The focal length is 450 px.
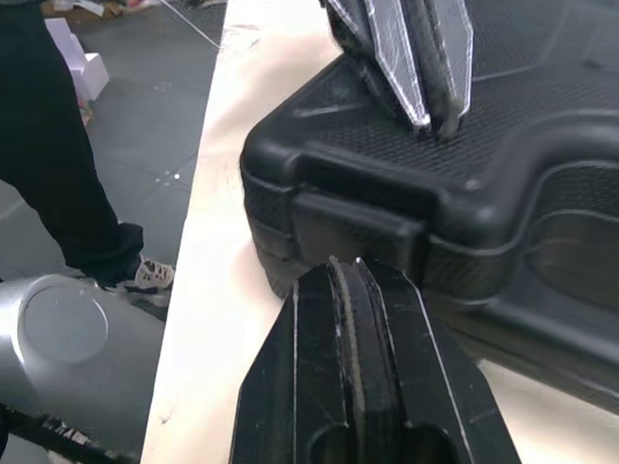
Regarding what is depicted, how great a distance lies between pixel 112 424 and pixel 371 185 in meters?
0.300

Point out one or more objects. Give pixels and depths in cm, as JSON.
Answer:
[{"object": "latch", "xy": [354, 225], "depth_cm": 10.6}]

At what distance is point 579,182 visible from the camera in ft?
0.354

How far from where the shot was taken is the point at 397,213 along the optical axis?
0.102m

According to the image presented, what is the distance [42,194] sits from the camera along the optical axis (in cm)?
77.7

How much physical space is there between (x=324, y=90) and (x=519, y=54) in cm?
5.6

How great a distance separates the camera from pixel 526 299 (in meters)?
0.104

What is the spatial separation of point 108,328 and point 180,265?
18.4 centimetres

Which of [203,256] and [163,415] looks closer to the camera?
[163,415]

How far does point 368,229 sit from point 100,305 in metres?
0.274

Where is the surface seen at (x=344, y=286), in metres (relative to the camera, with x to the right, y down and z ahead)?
(0.006, 0.009, 0.079)

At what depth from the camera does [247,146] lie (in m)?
0.116

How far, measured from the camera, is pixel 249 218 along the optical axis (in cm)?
12.8

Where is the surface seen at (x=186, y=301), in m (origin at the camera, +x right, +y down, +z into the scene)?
(-0.042, 0.023, 0.154)

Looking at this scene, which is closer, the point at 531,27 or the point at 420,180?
the point at 420,180

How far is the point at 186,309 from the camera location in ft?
0.499

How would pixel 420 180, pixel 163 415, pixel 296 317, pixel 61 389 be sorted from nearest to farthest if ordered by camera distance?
pixel 296 317 < pixel 420 180 < pixel 163 415 < pixel 61 389

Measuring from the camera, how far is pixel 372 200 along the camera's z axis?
10.4 centimetres
